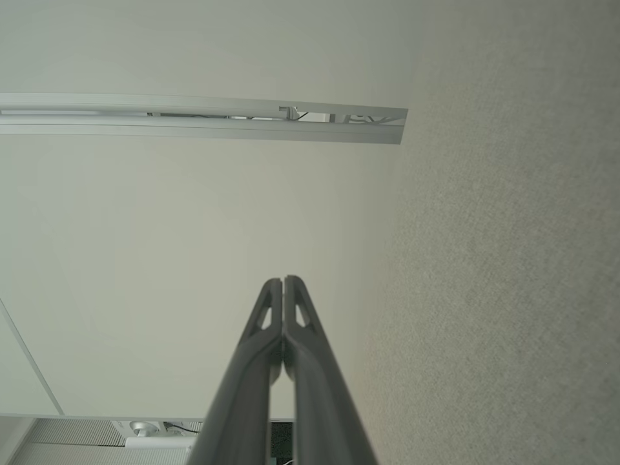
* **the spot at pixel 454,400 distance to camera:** 21.7 centimeters
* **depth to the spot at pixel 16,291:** 73.0 centimeters
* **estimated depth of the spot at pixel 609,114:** 13.6 centimeters
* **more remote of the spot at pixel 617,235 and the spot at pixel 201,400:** the spot at pixel 201,400
